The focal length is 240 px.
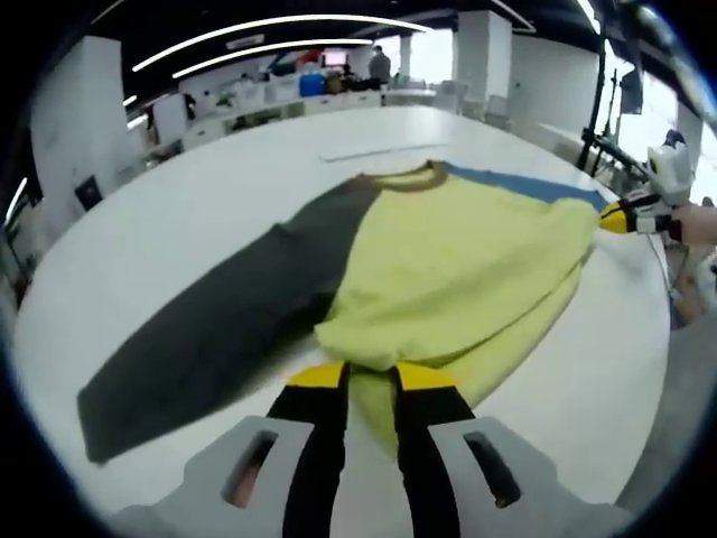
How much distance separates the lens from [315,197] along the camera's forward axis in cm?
26.8

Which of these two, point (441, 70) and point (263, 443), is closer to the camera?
point (263, 443)

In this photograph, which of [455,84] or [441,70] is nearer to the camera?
[455,84]

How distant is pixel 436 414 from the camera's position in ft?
0.22

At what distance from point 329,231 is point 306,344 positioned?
4.50 inches

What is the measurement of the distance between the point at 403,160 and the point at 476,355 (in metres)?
0.34

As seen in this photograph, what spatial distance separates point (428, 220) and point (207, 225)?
264 mm

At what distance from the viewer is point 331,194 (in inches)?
10.68

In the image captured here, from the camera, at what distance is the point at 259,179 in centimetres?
33.7

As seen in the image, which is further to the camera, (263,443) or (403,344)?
(403,344)

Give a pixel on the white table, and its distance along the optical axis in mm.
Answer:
(168, 202), 320 mm

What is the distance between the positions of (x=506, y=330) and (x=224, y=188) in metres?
0.42

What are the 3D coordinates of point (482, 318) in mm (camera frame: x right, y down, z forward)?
(77, 38, 145)

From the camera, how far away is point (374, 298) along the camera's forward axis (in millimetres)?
159

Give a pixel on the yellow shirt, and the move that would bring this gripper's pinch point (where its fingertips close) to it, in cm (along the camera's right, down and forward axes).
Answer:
[459,275], offset (6.9, -4.1, 4.1)

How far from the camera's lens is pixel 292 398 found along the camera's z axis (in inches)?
3.03

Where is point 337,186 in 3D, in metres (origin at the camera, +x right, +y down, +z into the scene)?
(-0.038, -0.094, 0.284)

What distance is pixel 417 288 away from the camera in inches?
6.42

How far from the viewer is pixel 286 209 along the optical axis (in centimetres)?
26.4
